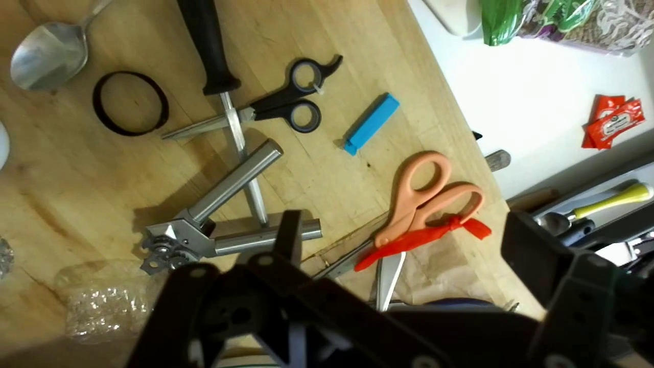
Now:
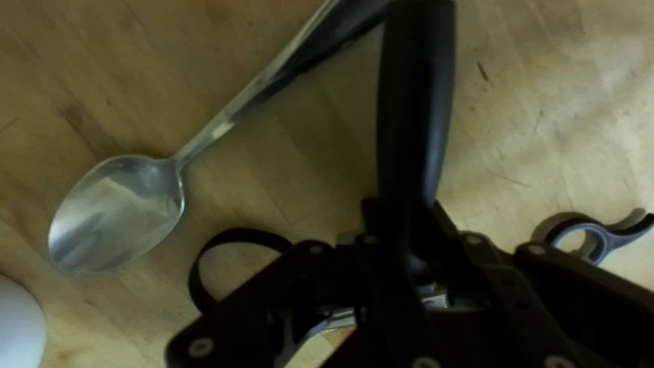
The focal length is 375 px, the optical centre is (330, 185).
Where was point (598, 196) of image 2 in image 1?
[313, 46]
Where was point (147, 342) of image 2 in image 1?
[73, 156]
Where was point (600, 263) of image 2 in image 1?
[326, 90]
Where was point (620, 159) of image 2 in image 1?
[318, 24]
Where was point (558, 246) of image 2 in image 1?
[299, 78]
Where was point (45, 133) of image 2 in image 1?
[6, 12]
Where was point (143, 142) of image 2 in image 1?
[62, 17]
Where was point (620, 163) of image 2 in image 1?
[319, 26]
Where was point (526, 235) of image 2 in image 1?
[281, 72]
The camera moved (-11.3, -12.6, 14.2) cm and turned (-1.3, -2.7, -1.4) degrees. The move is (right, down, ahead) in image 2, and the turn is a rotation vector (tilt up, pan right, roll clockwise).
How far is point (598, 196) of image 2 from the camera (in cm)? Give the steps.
Match in image 1: (313, 46)
Lens distortion: small
With the camera's turn undone = (313, 46) rotated by (1.3, 2.7, 1.4) degrees = (334, 36)
Parallax in x = 334 - 598 = -264 px
Pixels from centre = 334 - 330 = 4 px
Depth = (focal length * move right - pixels from centre * move ahead) / parallax = (375 * (-11.3) - 4 * 14.2) / (-264) = (-4237.5 - 56.8) / (-264) = -4294.3 / (-264) = 16.3 cm
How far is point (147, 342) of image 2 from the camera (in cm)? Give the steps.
Match in image 1: (73, 156)
Lens distortion: small
With the camera's turn undone = (73, 156) rotated by (1.3, 2.7, 1.4) degrees = (99, 143)
Parallax in y = 143 - 342 = -199 px
Pixels from centre = 143 - 185 = -42 px
Depth = (focal length * move down - pixels from centre * move ahead) / parallax = (375 * (-12.6) - (-42) * 14.2) / (-199) = (-4725 - (-596.4)) / (-199) = -4128.6 / (-199) = 20.7 cm
